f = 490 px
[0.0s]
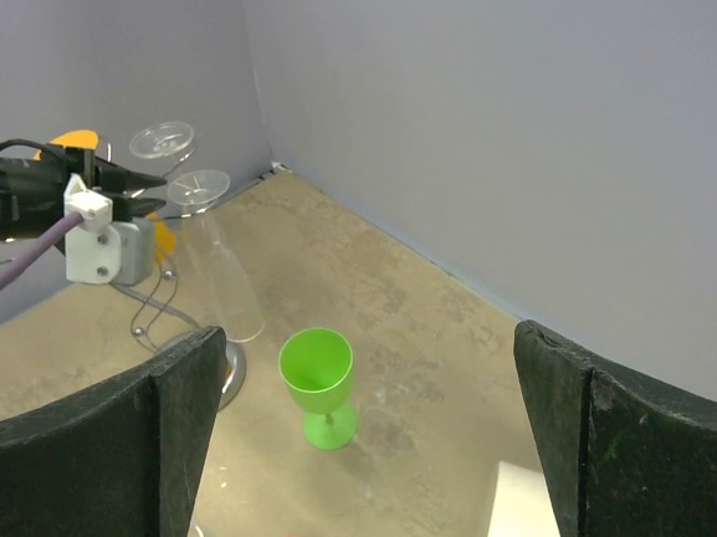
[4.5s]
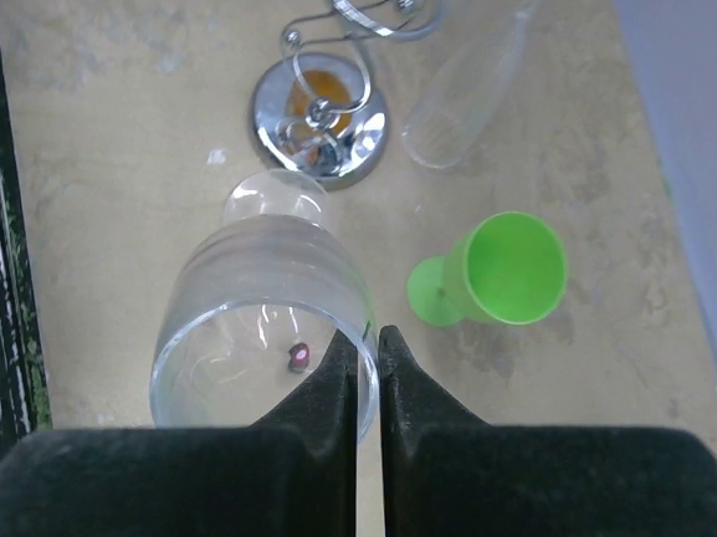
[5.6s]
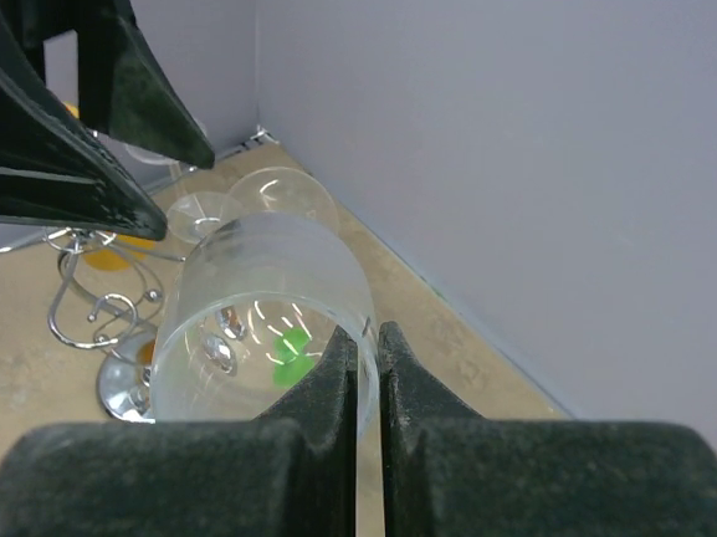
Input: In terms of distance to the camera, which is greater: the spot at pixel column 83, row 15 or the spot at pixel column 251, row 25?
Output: The spot at pixel column 251, row 25.
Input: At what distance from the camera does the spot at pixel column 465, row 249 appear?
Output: 72.8 centimeters.
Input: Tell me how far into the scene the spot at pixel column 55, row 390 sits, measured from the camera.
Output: 62.8 centimeters.
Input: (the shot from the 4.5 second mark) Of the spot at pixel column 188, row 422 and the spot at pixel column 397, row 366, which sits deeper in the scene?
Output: The spot at pixel column 188, row 422.
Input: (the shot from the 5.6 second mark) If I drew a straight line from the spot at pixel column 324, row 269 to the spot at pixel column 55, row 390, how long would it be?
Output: 63.2 centimeters.
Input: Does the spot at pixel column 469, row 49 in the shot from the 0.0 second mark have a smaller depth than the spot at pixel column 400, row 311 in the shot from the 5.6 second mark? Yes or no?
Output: Yes.
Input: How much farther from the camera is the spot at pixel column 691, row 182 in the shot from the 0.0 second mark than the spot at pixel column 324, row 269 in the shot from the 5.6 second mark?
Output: 34.2 centimeters.
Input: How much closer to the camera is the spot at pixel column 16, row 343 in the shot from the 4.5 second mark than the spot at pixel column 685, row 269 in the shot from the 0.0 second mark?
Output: 10.6 centimeters.
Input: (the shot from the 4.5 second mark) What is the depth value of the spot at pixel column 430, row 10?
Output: 57.1 centimeters.
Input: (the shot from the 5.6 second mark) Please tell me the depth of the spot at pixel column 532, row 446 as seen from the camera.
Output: 3.3 centimeters.
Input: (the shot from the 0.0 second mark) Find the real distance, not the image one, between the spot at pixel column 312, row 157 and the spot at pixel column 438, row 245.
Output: 32.6 centimeters.
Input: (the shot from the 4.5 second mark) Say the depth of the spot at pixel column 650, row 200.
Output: 58.6 centimeters.
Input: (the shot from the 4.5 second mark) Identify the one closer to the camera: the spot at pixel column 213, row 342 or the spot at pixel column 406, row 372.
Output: The spot at pixel column 406, row 372.
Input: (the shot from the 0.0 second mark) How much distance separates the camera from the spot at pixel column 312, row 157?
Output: 98.9 centimeters.
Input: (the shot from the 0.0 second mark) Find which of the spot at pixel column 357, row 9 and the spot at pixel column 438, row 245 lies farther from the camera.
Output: The spot at pixel column 438, row 245.
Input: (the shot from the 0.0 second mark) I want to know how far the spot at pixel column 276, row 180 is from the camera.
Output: 105.1 centimeters.
